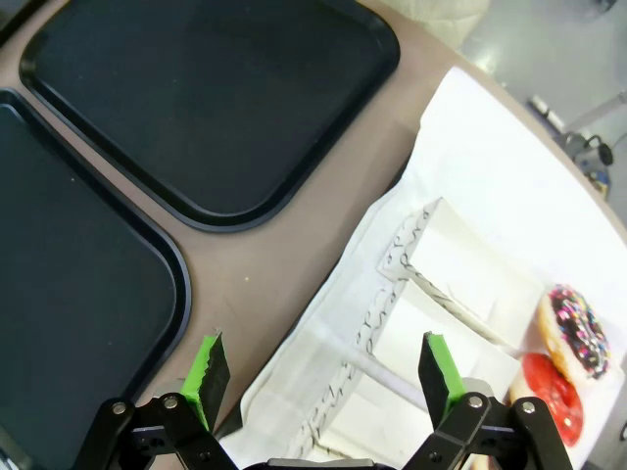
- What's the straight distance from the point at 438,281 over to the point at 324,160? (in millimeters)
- Roughly 112 mm
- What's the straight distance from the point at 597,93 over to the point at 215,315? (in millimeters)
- Roughly 1956 mm
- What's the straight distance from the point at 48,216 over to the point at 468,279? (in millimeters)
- Roughly 296 mm
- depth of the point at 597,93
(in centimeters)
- Roughly 121.8 cm
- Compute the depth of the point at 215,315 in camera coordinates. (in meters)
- Roughly 0.225 m
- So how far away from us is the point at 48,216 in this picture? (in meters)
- Roughly 0.210 m
